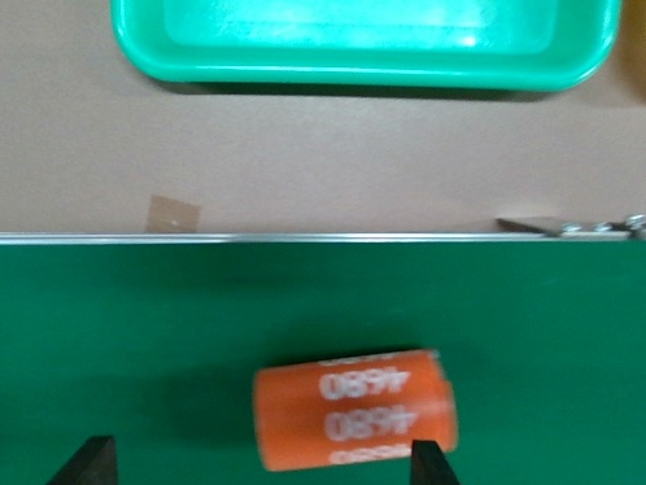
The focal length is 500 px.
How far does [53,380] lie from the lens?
0.229 meters

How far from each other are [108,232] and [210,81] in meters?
0.108

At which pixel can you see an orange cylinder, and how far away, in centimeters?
(352,416), 20.5 centimeters

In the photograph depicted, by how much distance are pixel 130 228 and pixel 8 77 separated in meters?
0.106

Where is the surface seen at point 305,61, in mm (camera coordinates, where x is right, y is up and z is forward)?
(-9, 93, 263)

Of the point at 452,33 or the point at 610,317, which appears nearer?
the point at 610,317

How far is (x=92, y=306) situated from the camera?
0.737 ft

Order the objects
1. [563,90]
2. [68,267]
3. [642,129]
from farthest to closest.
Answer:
[642,129] > [563,90] > [68,267]

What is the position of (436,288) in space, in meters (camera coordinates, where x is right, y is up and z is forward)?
(0.052, -0.021, 0.232)

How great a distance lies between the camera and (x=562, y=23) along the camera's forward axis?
0.278 metres

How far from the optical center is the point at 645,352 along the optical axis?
0.800 feet

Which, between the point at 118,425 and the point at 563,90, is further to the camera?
the point at 563,90

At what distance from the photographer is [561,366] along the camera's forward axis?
24.2cm

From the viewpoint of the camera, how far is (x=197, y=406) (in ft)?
0.769

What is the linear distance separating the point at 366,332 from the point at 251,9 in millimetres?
182

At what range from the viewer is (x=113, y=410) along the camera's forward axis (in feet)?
0.764

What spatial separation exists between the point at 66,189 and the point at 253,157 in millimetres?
111

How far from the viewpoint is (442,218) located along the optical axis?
29.8cm
